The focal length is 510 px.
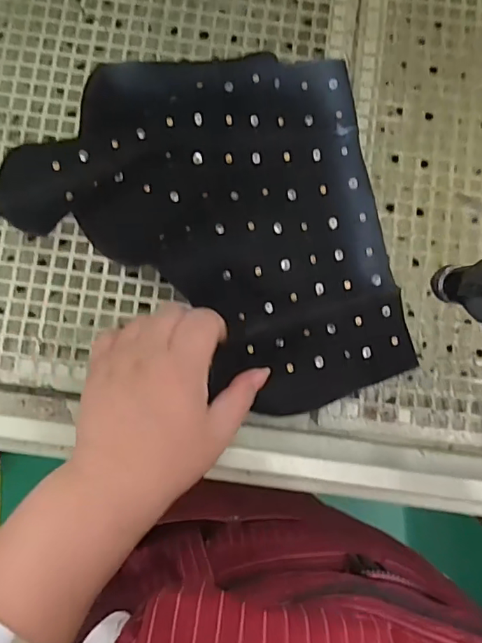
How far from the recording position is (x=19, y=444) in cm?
36.9

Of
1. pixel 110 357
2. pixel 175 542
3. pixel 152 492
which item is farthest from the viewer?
pixel 175 542

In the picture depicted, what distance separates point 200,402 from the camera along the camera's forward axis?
0.287m

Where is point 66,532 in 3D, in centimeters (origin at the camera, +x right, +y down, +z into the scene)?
(-8.6, 10.4, 25.1)

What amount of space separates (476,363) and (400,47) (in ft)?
0.857

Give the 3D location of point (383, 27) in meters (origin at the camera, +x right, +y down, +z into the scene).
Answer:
(0.117, -0.241, 0.416)

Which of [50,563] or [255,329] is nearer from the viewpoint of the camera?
[50,563]

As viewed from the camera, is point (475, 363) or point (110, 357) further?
point (475, 363)

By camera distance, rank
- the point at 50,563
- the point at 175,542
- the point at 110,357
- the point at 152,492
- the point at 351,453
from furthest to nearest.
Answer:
the point at 351,453, the point at 175,542, the point at 110,357, the point at 152,492, the point at 50,563

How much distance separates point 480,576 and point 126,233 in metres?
1.069

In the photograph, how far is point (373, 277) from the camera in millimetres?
390

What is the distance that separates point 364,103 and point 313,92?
0.042 m

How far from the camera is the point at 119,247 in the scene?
38.5 cm

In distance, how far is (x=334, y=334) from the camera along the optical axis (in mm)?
382

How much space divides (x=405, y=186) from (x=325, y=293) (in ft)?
0.354

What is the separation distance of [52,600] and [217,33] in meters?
0.407

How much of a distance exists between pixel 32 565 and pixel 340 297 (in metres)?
0.263

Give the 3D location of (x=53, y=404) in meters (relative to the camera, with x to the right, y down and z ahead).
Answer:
(-0.138, 0.061, 0.375)

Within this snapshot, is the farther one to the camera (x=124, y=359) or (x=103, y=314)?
(x=103, y=314)

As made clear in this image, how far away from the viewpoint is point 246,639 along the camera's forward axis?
171 mm

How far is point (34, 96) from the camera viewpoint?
1.301 ft

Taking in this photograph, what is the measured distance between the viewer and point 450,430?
0.381 metres

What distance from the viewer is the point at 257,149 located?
39.4cm
